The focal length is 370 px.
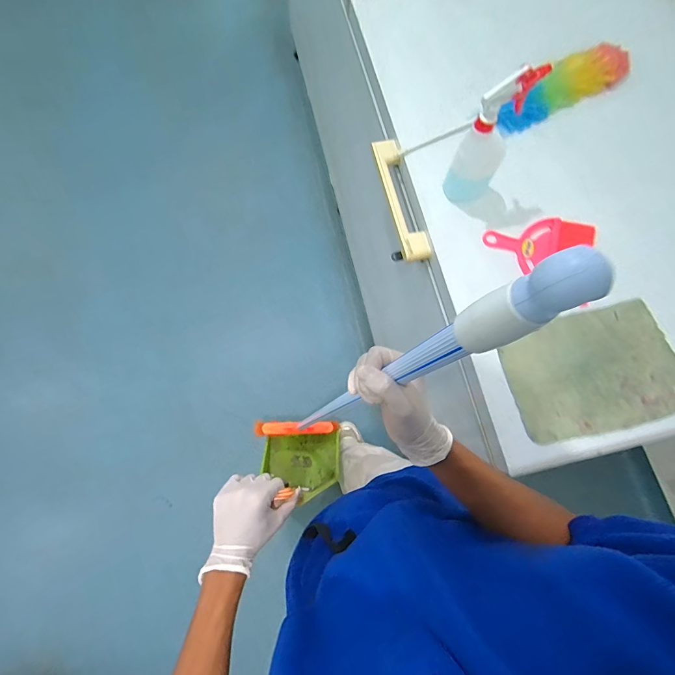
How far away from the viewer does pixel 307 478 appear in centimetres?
118.1

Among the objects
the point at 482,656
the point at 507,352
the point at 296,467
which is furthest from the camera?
the point at 296,467

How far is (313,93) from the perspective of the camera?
1564mm

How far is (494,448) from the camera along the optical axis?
1.999 ft

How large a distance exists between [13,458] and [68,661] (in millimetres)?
720

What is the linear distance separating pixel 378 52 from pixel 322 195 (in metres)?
0.835

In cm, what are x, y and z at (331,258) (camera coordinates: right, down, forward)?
(-2.7, -34.2, 157.9)

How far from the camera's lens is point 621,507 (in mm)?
1361

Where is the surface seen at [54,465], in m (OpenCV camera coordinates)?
(-1.080, 0.488, 1.395)

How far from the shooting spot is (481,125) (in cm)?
58.5

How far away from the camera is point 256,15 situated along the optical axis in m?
1.861

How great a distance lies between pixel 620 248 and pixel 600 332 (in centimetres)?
29.9

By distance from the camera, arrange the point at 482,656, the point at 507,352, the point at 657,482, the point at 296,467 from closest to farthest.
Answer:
1. the point at 482,656
2. the point at 507,352
3. the point at 296,467
4. the point at 657,482

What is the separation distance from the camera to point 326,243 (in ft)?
5.263

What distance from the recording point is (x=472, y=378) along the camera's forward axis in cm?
63.5

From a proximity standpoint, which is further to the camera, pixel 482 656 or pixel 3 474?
pixel 3 474

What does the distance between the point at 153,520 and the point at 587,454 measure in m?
1.388

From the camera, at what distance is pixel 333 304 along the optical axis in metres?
1.510

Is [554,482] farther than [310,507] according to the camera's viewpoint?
Yes

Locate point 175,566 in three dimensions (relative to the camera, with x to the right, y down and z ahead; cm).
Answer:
(-57.1, 80.8, 129.1)

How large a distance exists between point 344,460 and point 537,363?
78.2 centimetres

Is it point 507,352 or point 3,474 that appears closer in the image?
point 507,352

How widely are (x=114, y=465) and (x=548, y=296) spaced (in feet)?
5.340
